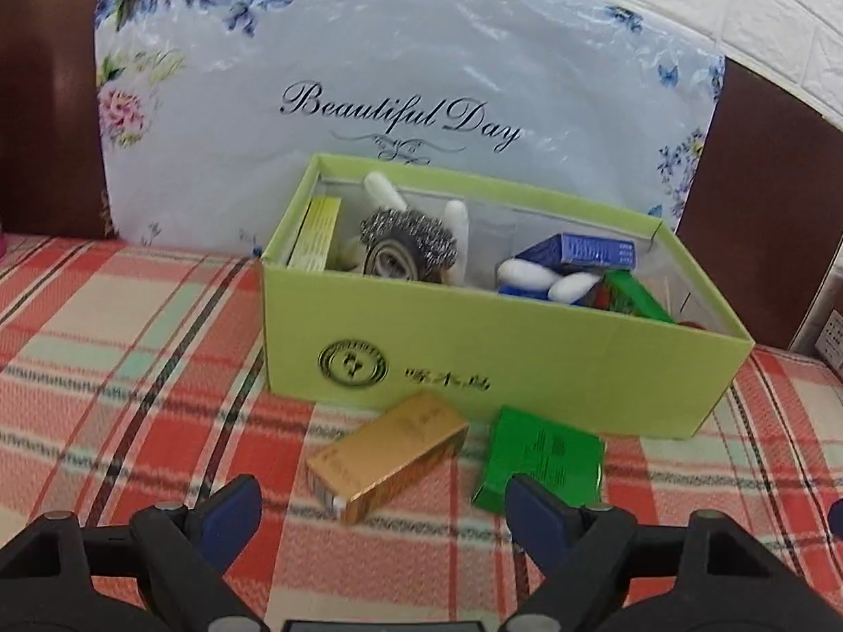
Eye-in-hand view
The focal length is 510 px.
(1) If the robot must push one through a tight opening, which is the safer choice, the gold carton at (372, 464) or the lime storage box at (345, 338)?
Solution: the gold carton
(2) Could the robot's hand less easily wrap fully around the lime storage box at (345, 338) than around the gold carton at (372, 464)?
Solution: yes
